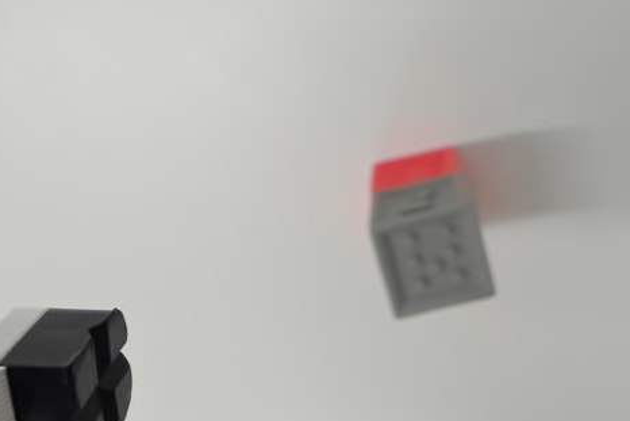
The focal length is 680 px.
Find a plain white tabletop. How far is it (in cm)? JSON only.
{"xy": [188, 29], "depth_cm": 42.0}
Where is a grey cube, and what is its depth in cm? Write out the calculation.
Location: (435, 252)
Opposite edges: (415, 183), (444, 306)
Apparent size = sqrt((444 - 415)^2 + (306 - 183)^2) = 126 px
True size ≈ 7.0 cm
Depth = focal length * true size / apparent size = 680 * 7.0 / 126 = 37.8 cm
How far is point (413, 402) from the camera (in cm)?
49.2
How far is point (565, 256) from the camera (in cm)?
46.5
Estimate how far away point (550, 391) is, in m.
0.492
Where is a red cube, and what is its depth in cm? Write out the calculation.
Location: (414, 168)
Opposite edges: (372, 179), (459, 157)
Apparent size = sqrt((459 - 372)^2 + (179 - 157)^2) = 90 px
True size ≈ 5.5 cm
Depth = focal length * true size / apparent size = 680 * 5.5 / 90 = 41.6 cm
